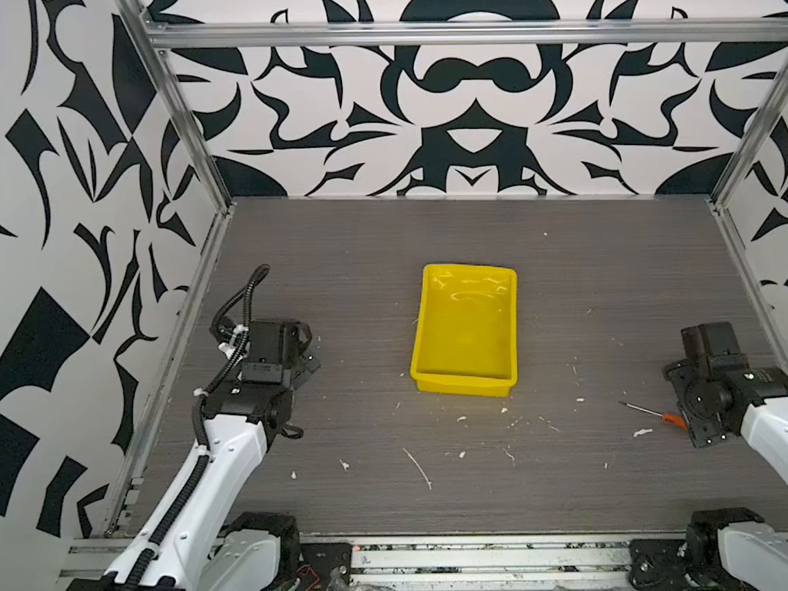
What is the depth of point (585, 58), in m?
1.02
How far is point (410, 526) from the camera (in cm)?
79.7
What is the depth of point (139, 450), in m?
0.92
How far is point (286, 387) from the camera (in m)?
0.67
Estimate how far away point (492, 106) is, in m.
1.10
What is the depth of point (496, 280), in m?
1.06
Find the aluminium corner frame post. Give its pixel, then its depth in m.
(186, 125), 1.094 m
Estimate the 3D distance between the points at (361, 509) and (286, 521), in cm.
17.3
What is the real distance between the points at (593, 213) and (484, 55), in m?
0.46
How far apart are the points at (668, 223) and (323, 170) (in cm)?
81.6
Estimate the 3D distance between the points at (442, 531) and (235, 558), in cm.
32.0
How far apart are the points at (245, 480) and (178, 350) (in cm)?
59.4
